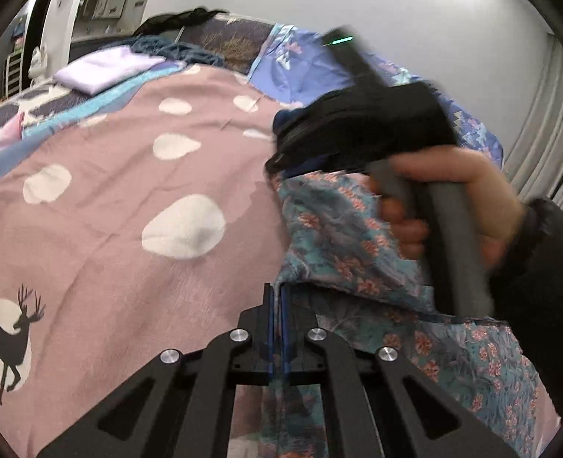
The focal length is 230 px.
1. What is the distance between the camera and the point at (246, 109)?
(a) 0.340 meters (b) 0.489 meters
b
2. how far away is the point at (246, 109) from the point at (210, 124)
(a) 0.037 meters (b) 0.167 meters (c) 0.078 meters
b
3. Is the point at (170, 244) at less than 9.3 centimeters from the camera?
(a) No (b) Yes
a
